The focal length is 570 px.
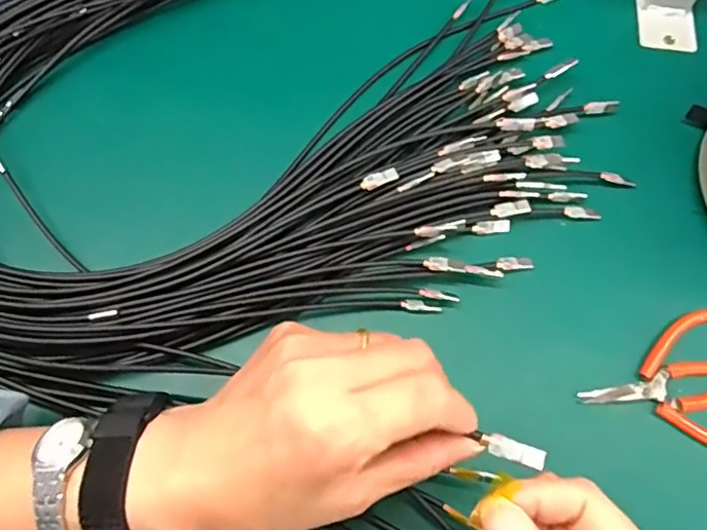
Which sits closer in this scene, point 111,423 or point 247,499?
point 247,499

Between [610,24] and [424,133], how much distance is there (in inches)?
7.10

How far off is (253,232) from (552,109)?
0.226 meters

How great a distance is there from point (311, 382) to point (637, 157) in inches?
11.67

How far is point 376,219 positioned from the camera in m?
0.357

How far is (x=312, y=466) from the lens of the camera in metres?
0.203

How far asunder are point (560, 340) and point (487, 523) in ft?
0.529

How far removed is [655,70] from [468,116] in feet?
0.488

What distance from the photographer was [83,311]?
12.81 inches

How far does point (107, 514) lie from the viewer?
23.7 centimetres

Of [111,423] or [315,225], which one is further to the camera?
[315,225]

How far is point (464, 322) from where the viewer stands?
1.174 feet

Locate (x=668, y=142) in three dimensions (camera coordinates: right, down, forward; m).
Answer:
(0.210, -0.086, 0.399)

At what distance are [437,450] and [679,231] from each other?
0.242m

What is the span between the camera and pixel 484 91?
39.1cm

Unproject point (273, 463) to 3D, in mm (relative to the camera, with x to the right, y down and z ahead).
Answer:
(-29, 67, 208)

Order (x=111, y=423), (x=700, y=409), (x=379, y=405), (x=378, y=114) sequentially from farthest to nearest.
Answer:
(x=378, y=114)
(x=700, y=409)
(x=111, y=423)
(x=379, y=405)

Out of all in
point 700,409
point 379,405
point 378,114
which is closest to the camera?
point 379,405

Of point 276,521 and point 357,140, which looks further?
point 357,140

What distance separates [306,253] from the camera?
1.155 ft

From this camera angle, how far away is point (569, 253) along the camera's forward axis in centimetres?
37.3

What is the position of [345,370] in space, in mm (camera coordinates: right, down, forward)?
(-4, 36, 214)

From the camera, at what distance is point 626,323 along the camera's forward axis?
1.187 feet
